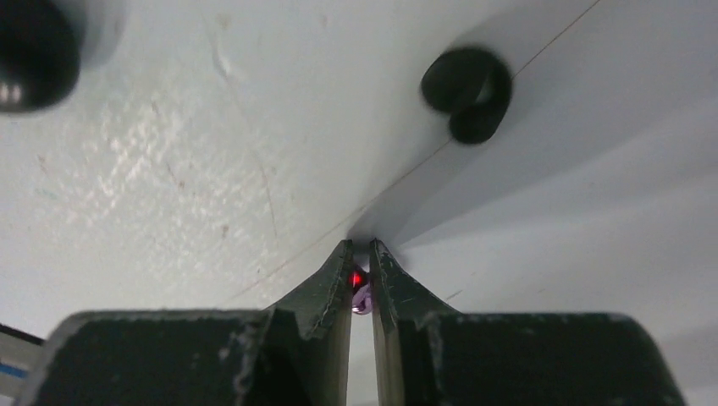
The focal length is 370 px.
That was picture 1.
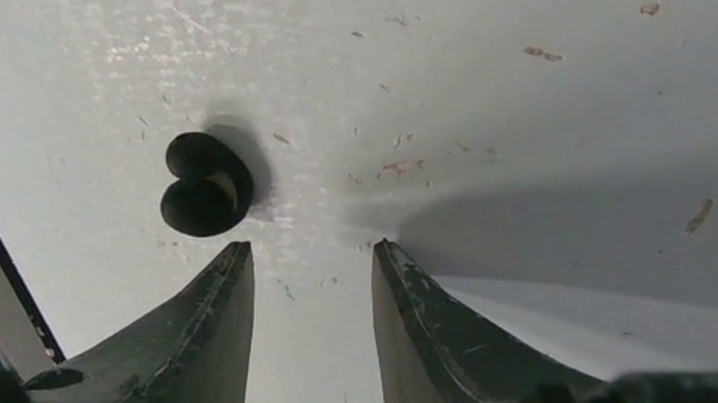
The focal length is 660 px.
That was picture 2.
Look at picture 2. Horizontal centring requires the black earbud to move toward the right.
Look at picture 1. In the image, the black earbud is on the right.
